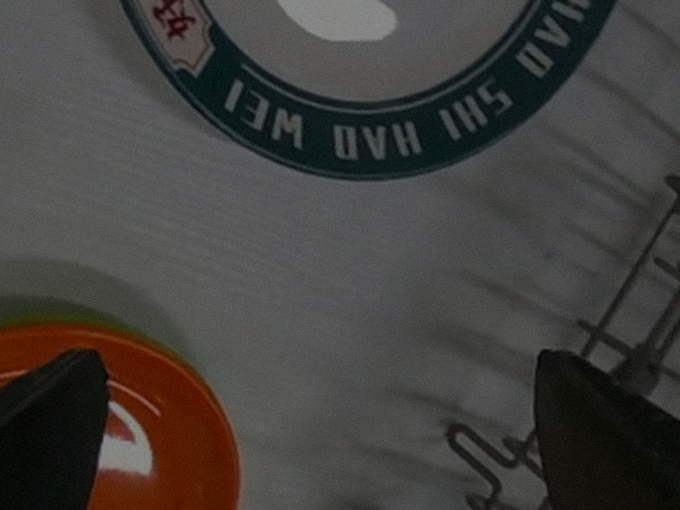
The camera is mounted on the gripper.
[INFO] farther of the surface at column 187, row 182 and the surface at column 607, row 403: surface at column 187, row 182
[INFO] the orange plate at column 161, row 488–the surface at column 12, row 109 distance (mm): 154
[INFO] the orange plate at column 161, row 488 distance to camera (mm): 345
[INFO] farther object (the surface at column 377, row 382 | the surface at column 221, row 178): surface at column 377, row 382
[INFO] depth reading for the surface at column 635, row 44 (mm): 378
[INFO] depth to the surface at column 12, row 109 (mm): 281
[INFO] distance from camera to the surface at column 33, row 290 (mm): 305
